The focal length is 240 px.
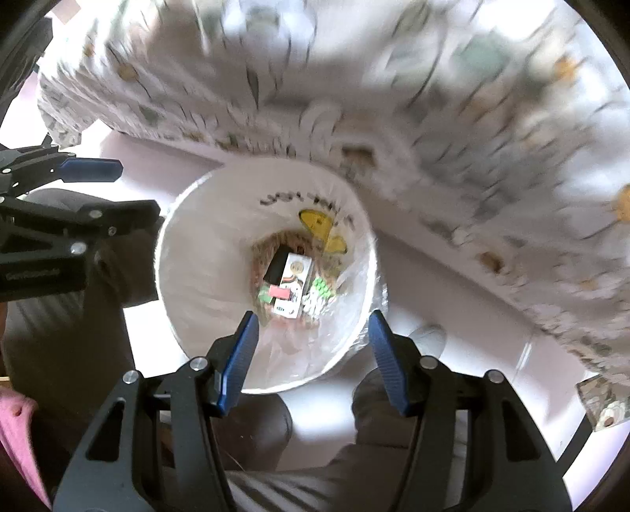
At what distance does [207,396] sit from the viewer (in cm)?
6.1

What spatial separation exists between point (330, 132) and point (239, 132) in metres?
0.128

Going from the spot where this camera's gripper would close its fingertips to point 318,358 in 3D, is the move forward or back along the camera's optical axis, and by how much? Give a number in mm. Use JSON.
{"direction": "forward", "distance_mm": 113}

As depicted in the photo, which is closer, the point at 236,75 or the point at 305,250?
the point at 236,75

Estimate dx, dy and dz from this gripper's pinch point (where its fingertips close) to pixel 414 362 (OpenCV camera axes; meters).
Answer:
(0.035, 0.001, -0.054)

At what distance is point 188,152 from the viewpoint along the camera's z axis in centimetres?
58.9

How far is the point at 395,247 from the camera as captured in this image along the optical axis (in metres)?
0.488

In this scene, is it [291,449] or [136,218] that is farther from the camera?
[291,449]

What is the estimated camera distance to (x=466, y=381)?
65 mm

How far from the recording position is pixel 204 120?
191 mm

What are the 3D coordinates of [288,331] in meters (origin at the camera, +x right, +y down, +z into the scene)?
(-0.046, 0.136, 0.440)

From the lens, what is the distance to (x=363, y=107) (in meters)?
0.091

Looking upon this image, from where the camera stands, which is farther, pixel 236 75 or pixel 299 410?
pixel 299 410

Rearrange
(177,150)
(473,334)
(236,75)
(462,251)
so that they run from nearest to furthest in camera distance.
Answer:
1. (236,75)
2. (462,251)
3. (473,334)
4. (177,150)

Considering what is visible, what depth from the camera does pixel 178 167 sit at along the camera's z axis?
587 millimetres

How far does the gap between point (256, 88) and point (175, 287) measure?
0.793ft

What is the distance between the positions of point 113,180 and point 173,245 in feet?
0.461

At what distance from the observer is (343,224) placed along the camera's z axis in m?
0.291

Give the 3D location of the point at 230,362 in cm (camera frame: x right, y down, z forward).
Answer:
(-2.9, 3.7, 7.7)

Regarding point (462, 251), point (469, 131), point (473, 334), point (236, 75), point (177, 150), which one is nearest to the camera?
point (469, 131)

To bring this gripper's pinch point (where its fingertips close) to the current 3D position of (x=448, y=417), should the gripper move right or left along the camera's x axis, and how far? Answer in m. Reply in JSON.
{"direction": "right", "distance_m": 0.037}

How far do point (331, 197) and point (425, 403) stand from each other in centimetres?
24.9

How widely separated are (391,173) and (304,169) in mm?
135

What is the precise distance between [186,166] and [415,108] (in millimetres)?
675

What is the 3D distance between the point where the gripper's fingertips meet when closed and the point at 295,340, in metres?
0.282

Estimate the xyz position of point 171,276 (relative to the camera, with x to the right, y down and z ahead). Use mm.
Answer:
(-171, 22, 259)

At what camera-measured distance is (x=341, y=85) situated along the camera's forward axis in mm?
83
